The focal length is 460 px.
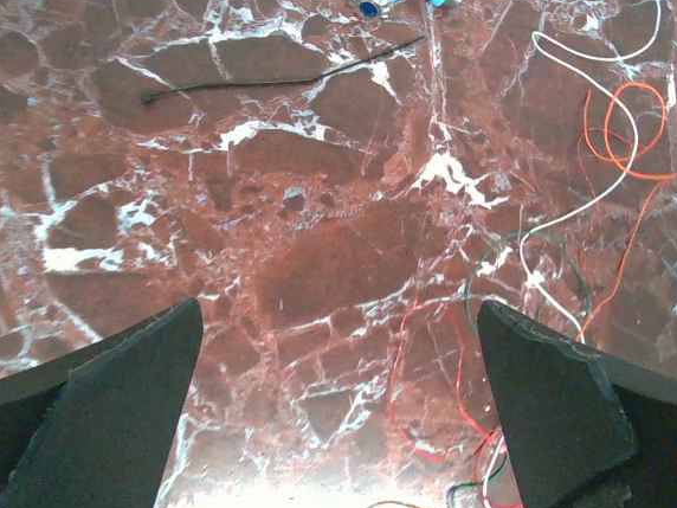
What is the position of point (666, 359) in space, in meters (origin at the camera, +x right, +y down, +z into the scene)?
(0.325, 0.104, 0.452)

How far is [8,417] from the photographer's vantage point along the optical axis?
0.214 ft

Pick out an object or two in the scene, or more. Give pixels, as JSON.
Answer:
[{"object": "black zip tie", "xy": [281, 79]}]

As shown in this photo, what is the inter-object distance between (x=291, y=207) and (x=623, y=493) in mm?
311

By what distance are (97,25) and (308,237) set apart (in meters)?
0.220

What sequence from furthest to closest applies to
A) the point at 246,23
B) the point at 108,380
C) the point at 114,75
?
the point at 246,23 → the point at 114,75 → the point at 108,380

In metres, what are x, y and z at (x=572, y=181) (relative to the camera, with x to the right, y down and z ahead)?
(0.223, -0.069, 0.438)

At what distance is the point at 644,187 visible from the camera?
0.461m

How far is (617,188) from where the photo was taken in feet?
1.480

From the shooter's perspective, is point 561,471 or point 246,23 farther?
point 246,23

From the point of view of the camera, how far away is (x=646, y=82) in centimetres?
47.2

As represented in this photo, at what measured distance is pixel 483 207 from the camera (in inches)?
16.15

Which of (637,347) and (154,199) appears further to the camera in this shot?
(637,347)

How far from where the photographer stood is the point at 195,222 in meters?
0.345

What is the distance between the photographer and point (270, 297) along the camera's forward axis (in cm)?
35.5

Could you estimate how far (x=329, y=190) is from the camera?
374 mm

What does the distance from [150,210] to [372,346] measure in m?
0.199

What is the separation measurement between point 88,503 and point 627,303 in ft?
1.592
